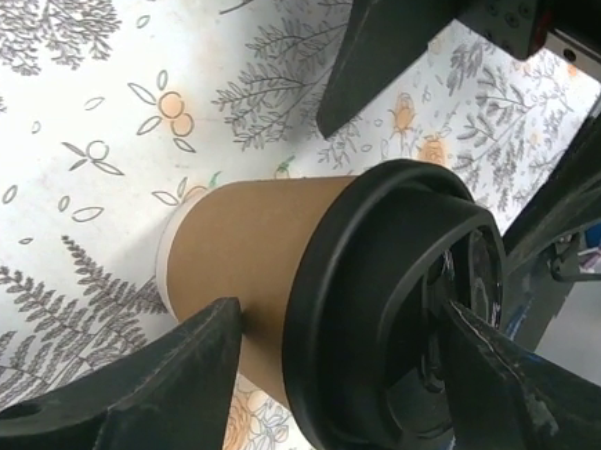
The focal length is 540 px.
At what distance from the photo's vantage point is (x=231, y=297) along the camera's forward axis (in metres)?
0.148

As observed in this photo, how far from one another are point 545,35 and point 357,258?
0.451 ft

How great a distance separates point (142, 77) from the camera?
0.624 feet

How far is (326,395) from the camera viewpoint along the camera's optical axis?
0.435ft

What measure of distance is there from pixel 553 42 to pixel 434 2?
4.9 cm

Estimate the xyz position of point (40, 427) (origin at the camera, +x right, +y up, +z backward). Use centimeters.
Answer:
(-3.0, -2.3, -6.3)

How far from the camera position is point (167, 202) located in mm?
203

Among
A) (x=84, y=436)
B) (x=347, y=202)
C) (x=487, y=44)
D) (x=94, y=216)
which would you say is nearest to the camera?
(x=84, y=436)

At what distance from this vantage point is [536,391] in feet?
0.265

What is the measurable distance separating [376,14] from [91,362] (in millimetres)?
158

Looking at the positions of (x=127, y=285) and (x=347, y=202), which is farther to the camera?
(x=127, y=285)

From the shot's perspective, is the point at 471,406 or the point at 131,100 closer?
the point at 471,406

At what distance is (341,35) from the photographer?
0.825 feet

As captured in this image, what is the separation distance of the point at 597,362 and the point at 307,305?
617 millimetres

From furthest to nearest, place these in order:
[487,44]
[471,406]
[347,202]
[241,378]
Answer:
[487,44] → [241,378] → [347,202] → [471,406]

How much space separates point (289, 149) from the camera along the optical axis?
0.783 ft

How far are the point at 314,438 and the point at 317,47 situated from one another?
6.68 inches

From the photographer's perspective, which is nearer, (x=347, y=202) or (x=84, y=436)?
(x=84, y=436)

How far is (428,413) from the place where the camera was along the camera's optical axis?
0.475 feet

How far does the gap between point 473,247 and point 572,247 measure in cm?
37.3

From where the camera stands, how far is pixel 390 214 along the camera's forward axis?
136 millimetres

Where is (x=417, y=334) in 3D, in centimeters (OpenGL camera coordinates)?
(3.1, -2.9, -13.9)

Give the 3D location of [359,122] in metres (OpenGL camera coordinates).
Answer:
(0.030, 0.050, -0.268)
